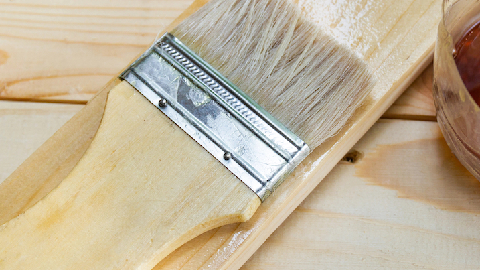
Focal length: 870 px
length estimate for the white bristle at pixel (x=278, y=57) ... 0.072 metres
